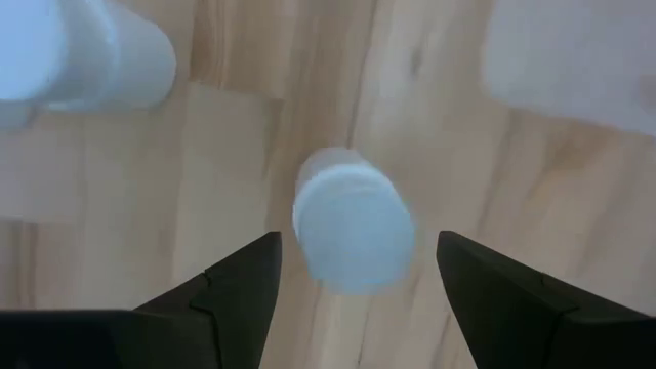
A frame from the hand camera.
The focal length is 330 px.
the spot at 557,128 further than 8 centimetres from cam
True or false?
true

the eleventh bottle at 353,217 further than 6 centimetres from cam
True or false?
true

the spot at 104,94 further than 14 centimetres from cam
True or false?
false

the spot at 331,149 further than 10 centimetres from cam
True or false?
true

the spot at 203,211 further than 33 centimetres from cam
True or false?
false

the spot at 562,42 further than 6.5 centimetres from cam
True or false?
true

